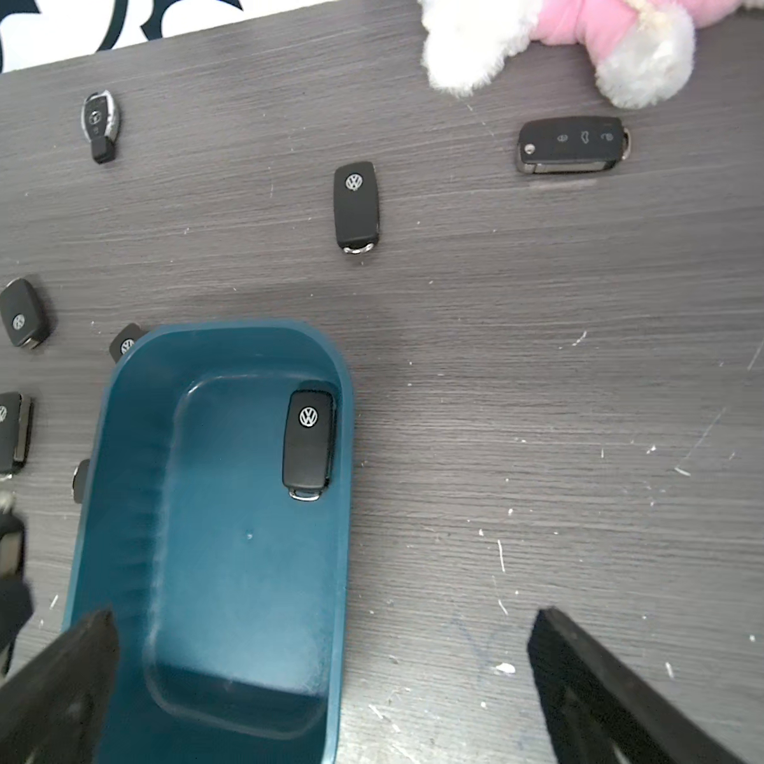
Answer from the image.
Measuring each object's horizontal distance from the right edge of the image, which is closer, the black fob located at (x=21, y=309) or the car key located at (x=565, y=144)?
the car key
Which direction, right or left, would you tug the car key located at (x=565, y=144) to get it farther from the middle of the image?
right
If the image were mirrored left to right before planning, on which side, left or right, would the black fob appear?
right
If this picture were rotated 90 degrees clockwise, which of the black fob or the car key located at (x=565, y=144) would be further left?
the black fob
